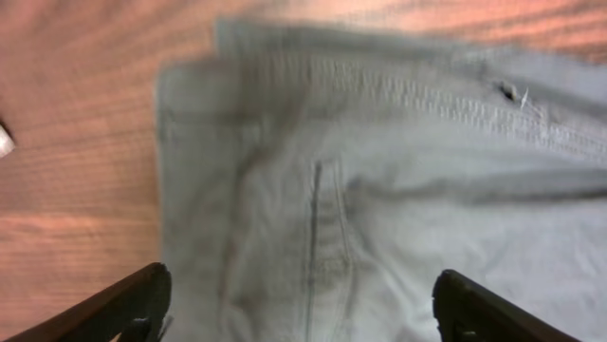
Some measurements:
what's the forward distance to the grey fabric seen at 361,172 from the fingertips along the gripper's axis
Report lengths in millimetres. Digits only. 102
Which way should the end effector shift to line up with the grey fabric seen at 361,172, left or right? right
